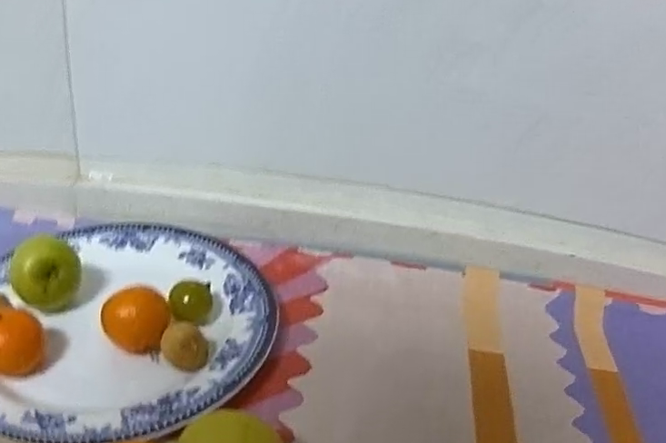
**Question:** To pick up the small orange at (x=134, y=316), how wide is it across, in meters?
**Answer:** That'd be about 0.038 m.

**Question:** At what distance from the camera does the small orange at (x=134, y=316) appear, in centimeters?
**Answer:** Roughly 30.7 cm.

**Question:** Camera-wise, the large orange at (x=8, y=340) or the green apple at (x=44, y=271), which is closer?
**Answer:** The large orange is closer.

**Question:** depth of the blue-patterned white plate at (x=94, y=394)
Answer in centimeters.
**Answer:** It's roughly 29.7 cm from the lens.

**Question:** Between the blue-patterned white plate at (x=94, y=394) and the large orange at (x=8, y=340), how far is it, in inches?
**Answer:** approx 2.3 in

